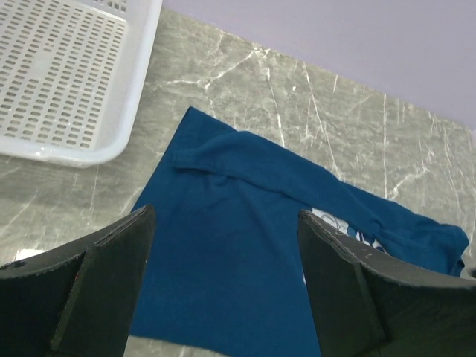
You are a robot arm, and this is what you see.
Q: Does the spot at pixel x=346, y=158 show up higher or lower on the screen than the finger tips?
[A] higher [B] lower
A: [A]
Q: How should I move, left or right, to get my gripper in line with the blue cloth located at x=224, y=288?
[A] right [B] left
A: [B]
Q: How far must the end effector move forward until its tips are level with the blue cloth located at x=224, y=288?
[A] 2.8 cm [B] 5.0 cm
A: [B]
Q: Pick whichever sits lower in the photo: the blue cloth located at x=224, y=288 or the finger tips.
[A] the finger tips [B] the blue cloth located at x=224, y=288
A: [B]
